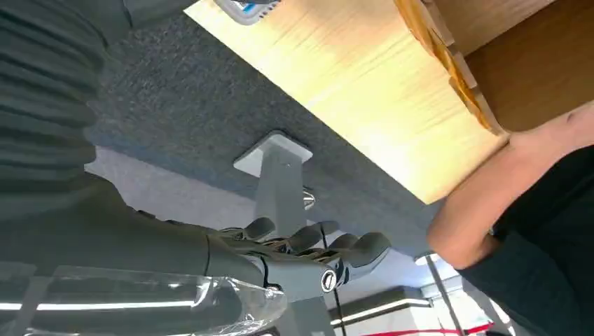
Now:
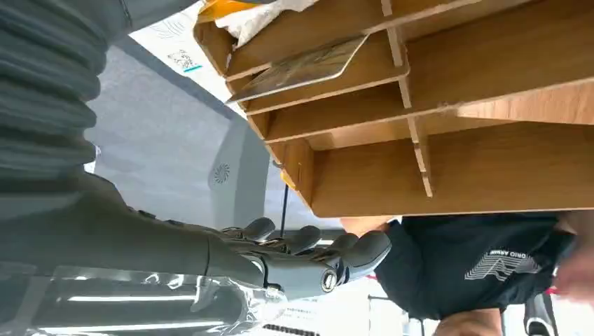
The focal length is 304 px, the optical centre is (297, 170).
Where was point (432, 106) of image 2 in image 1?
out of view
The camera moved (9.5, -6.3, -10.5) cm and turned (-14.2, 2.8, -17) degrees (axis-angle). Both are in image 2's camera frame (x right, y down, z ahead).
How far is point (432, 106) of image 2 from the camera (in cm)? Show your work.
Match in image 1: out of view, so can't triangulate
Depth ~ 16.2 cm
